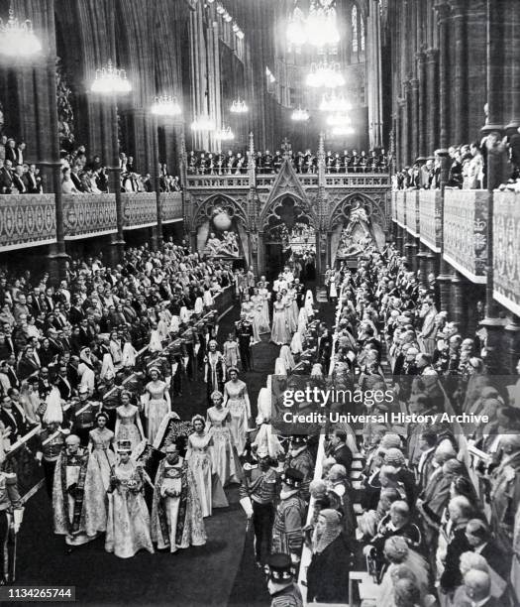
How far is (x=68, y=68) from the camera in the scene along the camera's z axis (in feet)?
94.5

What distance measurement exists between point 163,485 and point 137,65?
2726 centimetres

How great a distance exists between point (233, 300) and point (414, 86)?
11657 mm

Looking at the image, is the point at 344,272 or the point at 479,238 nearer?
the point at 479,238

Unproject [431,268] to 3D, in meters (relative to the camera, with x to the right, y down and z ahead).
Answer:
(5.19, -1.06, 24.41)

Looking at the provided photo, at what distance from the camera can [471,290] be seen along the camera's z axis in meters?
18.2

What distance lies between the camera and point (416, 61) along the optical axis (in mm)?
28891

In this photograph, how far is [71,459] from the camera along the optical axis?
35.9 ft

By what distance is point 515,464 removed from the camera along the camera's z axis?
24.7ft

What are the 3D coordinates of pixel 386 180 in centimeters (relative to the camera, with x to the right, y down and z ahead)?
(609, -593, 3872)

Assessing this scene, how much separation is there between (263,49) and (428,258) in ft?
112

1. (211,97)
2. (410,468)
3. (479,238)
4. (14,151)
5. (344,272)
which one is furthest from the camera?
(211,97)

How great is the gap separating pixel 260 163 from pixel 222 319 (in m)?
12.4

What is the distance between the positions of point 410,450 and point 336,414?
1114mm

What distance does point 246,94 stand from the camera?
52.0 meters

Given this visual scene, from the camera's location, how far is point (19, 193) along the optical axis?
797 inches

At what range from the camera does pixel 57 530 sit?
37.0ft

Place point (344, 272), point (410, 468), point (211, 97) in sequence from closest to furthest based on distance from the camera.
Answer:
point (410, 468) < point (344, 272) < point (211, 97)

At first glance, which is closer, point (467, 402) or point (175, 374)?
point (467, 402)

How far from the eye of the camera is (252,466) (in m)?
10.3

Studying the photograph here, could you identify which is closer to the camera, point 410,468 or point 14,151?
point 410,468

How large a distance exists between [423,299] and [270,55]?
41.6 metres

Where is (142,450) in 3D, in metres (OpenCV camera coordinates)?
(-1.65, 2.06, 11.27)
